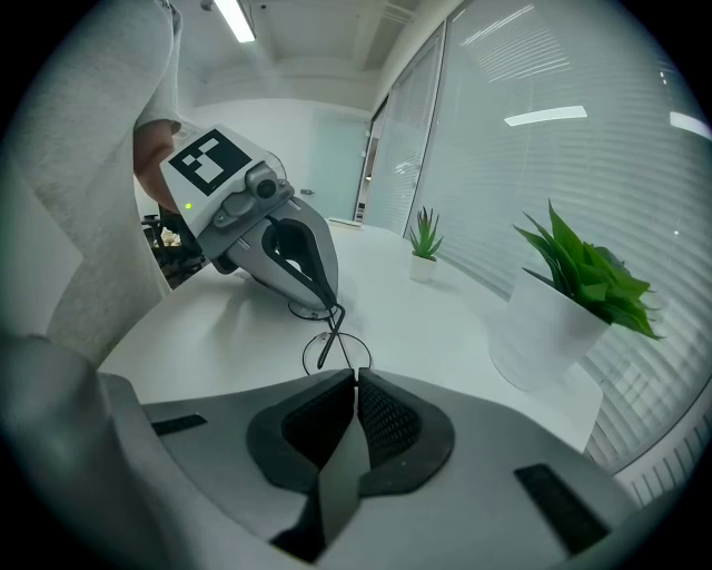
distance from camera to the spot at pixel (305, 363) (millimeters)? 125
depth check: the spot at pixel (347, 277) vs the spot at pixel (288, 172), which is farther spot at pixel (288, 172)
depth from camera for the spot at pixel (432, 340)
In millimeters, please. 171
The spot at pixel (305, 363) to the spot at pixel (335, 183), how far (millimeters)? 2805
